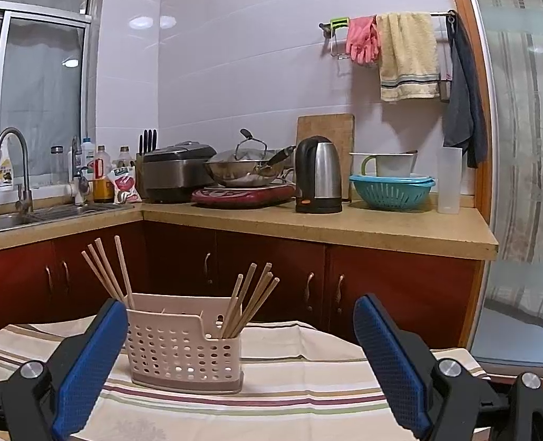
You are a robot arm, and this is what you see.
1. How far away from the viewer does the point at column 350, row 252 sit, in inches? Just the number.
30
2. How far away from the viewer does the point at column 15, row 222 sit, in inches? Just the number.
35
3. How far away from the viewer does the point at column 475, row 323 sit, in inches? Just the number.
44
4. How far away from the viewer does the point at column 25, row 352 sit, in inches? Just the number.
19
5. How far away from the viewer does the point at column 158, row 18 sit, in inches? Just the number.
68
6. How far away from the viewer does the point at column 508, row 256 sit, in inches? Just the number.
46
